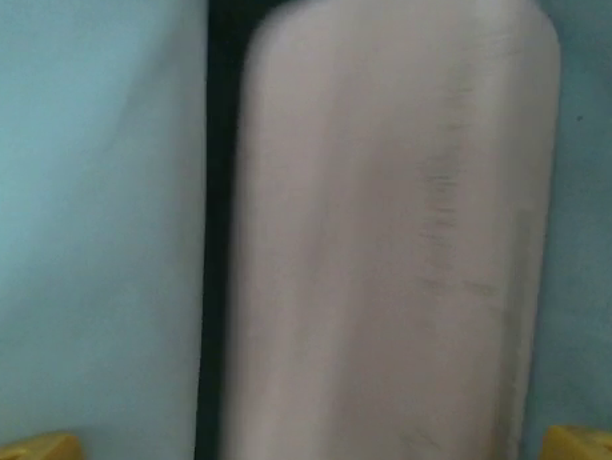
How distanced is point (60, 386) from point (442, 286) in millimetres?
69

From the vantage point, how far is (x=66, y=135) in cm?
9.1

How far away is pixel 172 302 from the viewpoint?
10.6 cm

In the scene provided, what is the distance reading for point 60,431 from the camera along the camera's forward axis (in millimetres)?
89

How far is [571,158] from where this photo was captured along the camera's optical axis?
96 mm

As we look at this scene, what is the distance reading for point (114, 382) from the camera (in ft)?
0.317

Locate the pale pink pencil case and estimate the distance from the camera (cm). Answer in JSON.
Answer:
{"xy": [382, 292], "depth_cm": 9.3}

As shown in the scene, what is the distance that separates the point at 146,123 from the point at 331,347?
0.180ft

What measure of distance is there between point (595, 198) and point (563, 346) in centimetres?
2.7

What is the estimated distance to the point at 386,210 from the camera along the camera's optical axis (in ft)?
0.308

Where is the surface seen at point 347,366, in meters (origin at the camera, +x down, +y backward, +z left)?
(0.026, -0.097, -0.008)

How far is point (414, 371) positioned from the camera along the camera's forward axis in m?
0.087

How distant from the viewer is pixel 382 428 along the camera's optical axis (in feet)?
0.297

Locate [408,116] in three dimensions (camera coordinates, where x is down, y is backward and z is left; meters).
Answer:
(-0.020, -0.093, -0.018)

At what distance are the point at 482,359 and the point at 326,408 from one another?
0.032 meters
